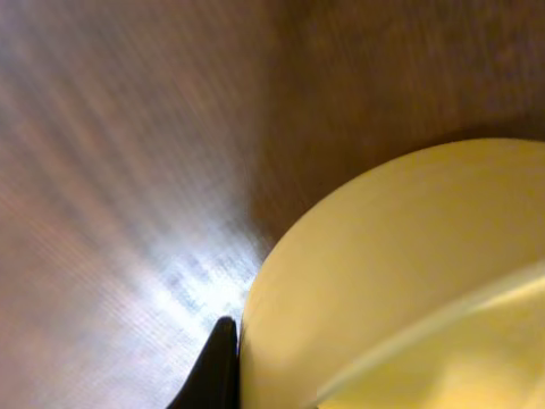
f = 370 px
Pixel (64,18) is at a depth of 72 mm.
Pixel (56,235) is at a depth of 102 mm.
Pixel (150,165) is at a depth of 91 mm.
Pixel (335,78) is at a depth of 80 mm.
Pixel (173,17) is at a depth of 73 mm.
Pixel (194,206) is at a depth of 98 mm.
